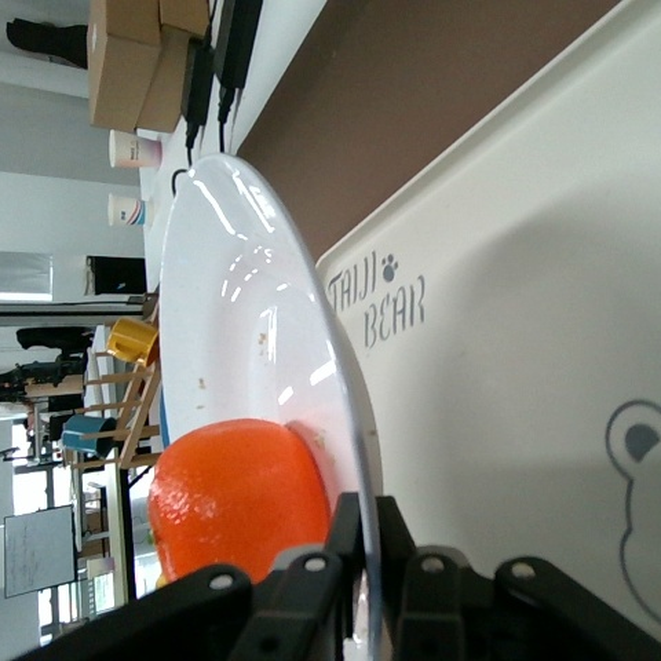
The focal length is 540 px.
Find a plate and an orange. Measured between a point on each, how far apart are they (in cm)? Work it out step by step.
Plate: pixel (252, 347), depth ≈ 24.8 cm
Orange: pixel (237, 492), depth ≈ 18.9 cm
Gap in the image plane ≈ 5.1 cm
Depth gap = 24.8 - 18.9 = 5.9 cm
Straight-line distance = sqrt(gap in the image plane^2 + depth gap^2) = sqrt(5.1^2 + 5.9^2) = 7.8 cm
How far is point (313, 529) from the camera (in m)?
0.194
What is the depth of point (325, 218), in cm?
44.3
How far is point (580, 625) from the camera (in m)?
0.097
